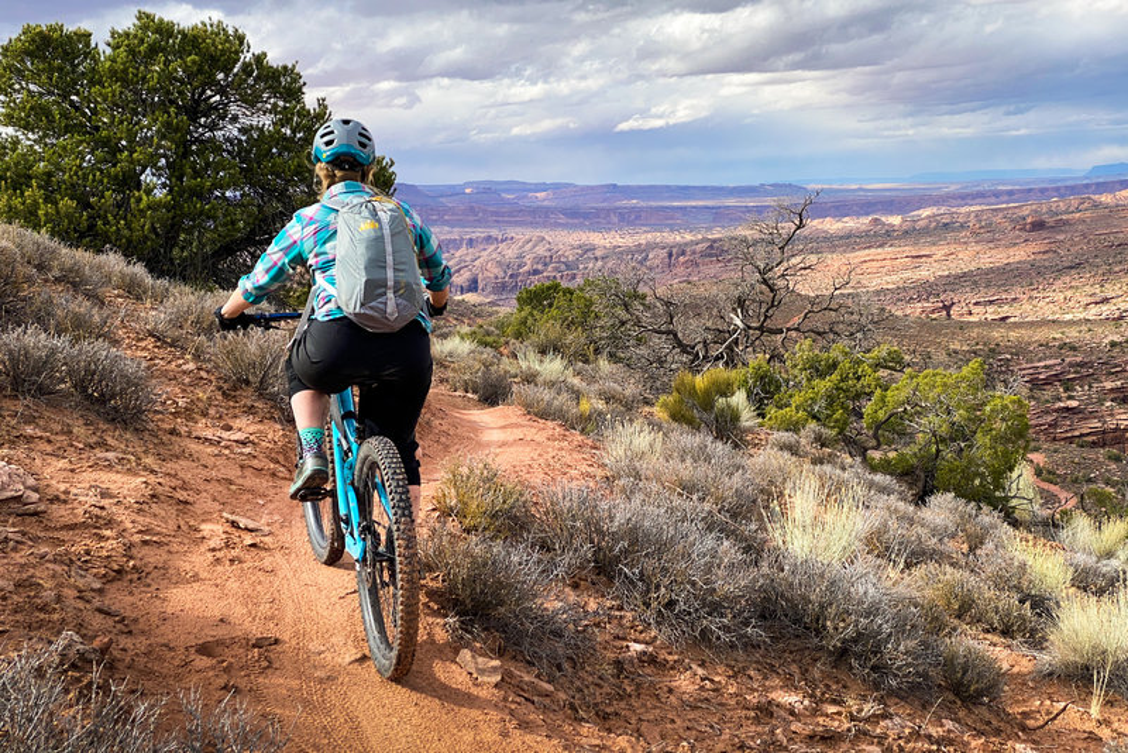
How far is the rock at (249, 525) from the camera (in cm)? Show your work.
Endpoints: (222, 516), (269, 532)
Real size ≈ 31.5 cm
Size in the image = sqrt((269 - 222)^2 + (532 - 516)^2) = 50 px
Focal length ≈ 660 px
Depth = focal length * real size / size in the image = 660 * 31.5 / 50 = 415.8 cm
